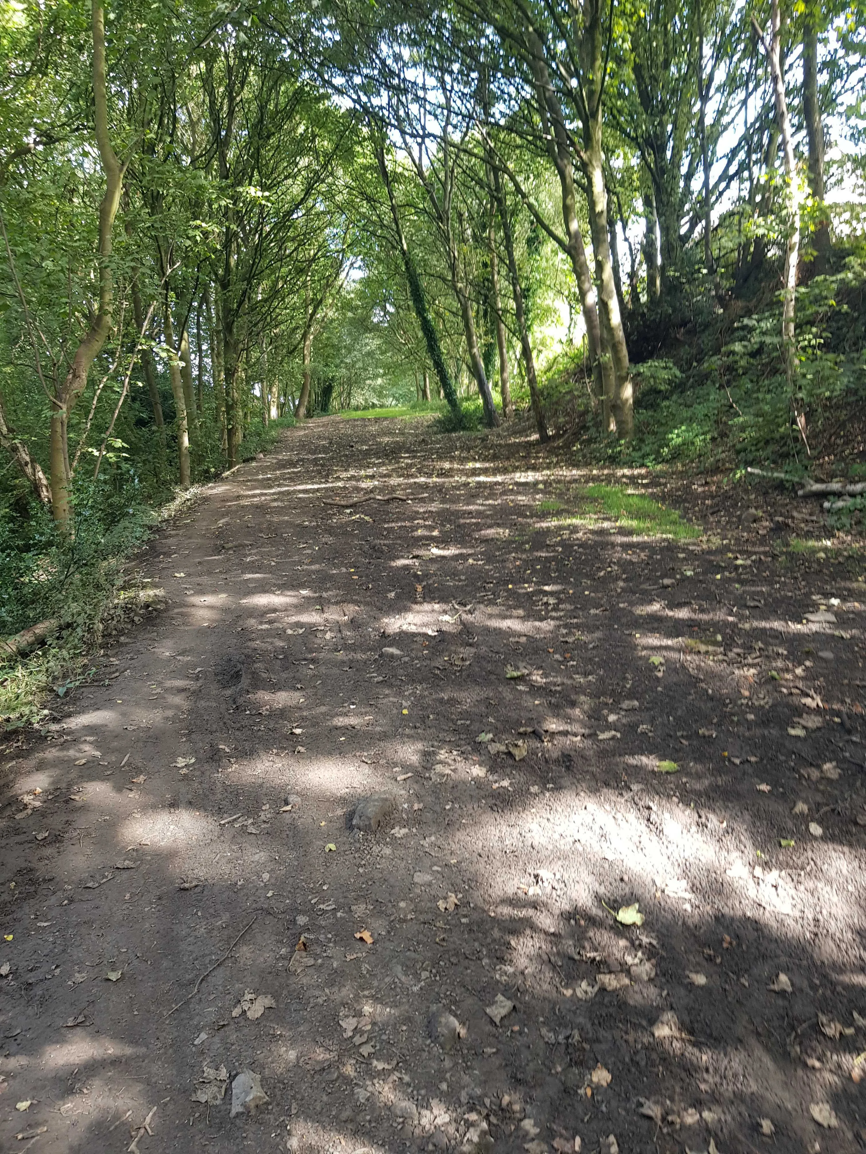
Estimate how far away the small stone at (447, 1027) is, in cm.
276.2
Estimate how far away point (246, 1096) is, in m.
2.545
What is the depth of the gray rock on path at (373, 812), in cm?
401.6
